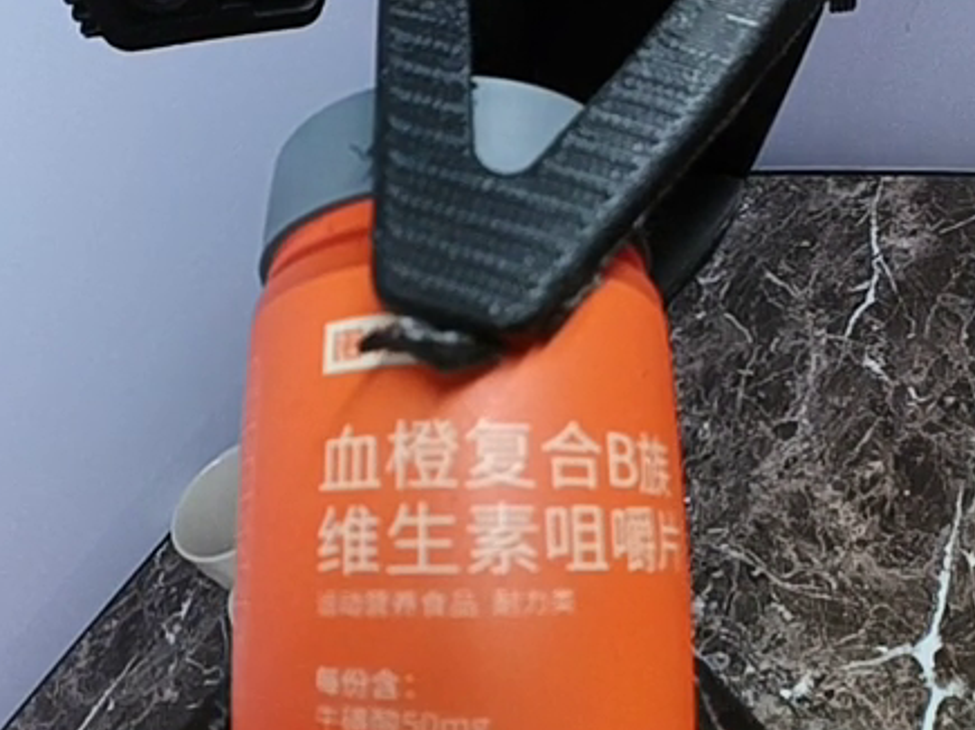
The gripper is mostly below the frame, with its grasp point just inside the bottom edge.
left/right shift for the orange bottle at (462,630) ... 0.1cm left
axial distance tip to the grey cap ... 2.0cm
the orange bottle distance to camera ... 6.3cm
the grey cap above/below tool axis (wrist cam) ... 6.7cm up
